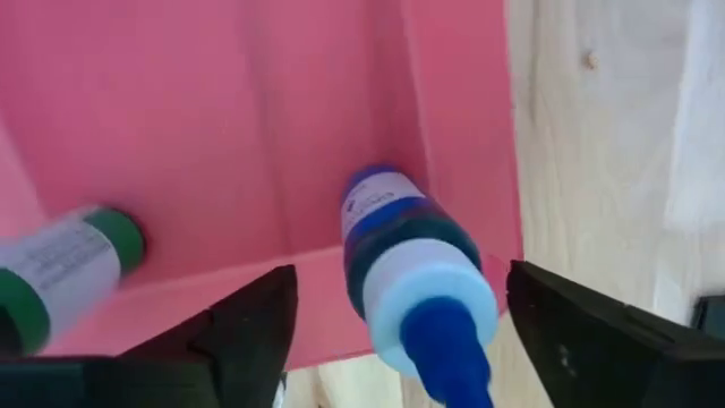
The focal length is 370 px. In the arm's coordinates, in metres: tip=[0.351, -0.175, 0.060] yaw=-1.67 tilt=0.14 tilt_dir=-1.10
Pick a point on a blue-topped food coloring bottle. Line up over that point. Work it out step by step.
Blue-topped food coloring bottle: pixel (414, 272)
Where the gripper would land: (399, 271)
Error right in the picture ≈ -0.003 m
Error up in the picture ≈ 0.014 m
Picture right, in the arm's axes = (cos(yaw), sin(yaw)) = (cos(-1.67), sin(-1.67)) = (-0.099, -0.995)
Picture up, in the arm's axes = (-sin(yaw), cos(yaw)) = (0.995, -0.099)
Move = error right × picture right + error up × picture up = -0.003 × (-0.099, -0.995) + 0.014 × (0.995, -0.099) = (0.014, 0.002) m
Target = tip + move = (0.351, -0.175) + (0.014, 0.002) = (0.365, -0.173) m
Distance to move = √(0.014² + 0.002²) = 0.014 m
Lined up before the move (within 0.02 m)? 0.014 < 0.02, so yes
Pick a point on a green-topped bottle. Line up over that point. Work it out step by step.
Green-topped bottle: pixel (62, 272)
Where the gripper would land: (399, 271)
Error right in the picture ≈ -0.108 m
Error up in the picture ≈ -0.004 m
Picture right, in the arm's axes = (cos(yaw), sin(yaw)) = (cos(-1.67), sin(-1.67)) = (-0.099, -0.995)
Picture up, in the arm's axes = (-sin(yaw), cos(yaw)) = (0.995, -0.099)
Move = error right × picture right + error up × picture up = -0.108 × (-0.099, -0.995) + (-0.004) × (0.995, -0.099) = (0.007, 0.108) m
Target = tip + move = (0.351, -0.175) + (0.007, 0.108) = (0.358, -0.067) m
Distance to move = √(0.007² + 0.108²) = 0.108 m
Lined up before the move (within 0.02 m)? 0.108 ≥ 0.02, so no
